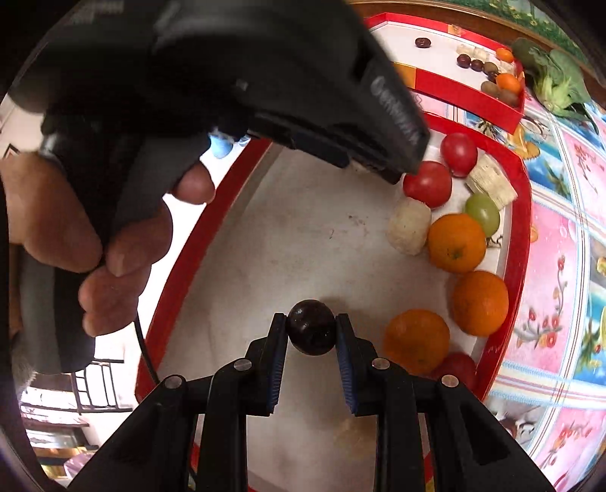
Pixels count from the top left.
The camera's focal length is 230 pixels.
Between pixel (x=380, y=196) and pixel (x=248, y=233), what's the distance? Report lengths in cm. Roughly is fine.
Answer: 10 cm
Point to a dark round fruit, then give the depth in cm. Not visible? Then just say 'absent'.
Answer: (x=311, y=332), 11 cm
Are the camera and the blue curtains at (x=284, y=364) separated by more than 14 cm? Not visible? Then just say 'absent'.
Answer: absent
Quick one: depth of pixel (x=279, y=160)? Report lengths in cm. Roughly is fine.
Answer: 19 cm
